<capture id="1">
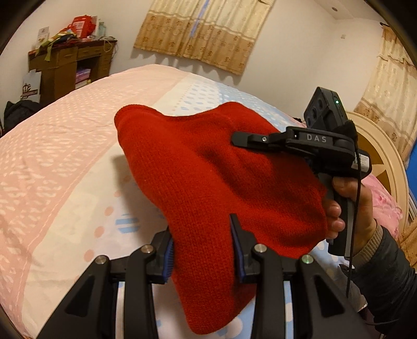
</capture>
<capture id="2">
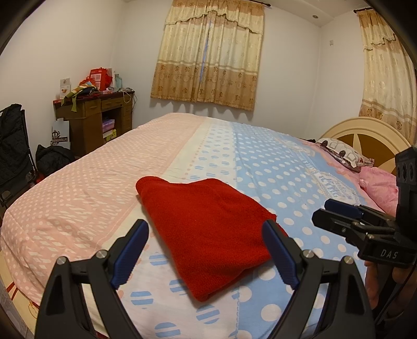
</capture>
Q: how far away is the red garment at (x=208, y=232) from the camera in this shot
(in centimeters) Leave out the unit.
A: 22.4
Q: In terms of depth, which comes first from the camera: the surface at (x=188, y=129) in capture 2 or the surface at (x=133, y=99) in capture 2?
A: surface at (x=188, y=129) in capture 2
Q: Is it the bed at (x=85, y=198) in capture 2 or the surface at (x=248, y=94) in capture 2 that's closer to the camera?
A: bed at (x=85, y=198) in capture 2
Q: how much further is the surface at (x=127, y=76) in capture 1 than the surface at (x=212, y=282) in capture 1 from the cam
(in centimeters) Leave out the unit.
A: 52.0
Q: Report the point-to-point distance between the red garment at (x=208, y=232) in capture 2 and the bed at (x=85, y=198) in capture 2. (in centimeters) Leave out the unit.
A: 28.3
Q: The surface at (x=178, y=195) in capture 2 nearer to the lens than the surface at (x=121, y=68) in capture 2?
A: Yes
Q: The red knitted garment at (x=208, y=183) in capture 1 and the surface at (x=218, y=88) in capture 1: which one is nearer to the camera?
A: red knitted garment at (x=208, y=183) in capture 1
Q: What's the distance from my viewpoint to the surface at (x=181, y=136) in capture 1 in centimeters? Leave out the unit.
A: 16.8
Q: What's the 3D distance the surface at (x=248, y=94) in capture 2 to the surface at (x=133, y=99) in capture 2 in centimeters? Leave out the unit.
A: 170.4
